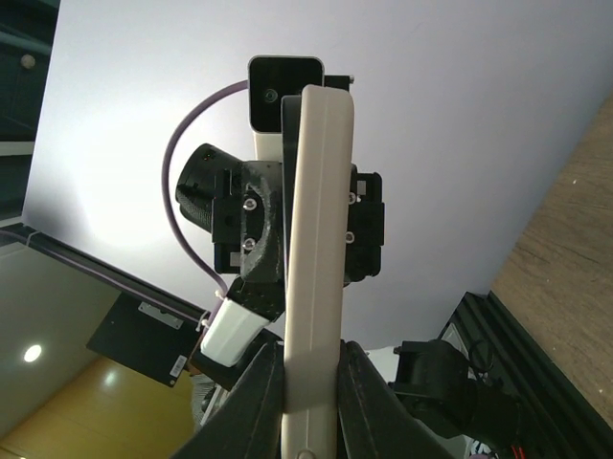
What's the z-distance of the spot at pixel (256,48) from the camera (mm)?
The camera is 664 mm from the spot at pixel (256,48).
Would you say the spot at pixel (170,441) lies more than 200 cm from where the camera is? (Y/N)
Y
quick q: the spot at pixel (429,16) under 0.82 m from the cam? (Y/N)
Y
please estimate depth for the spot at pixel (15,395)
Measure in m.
The spot at pixel (15,395) sits about 2.984 m away.
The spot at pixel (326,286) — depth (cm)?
Depth: 8.0 cm.
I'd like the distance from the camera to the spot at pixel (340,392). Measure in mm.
79 mm, roughly.
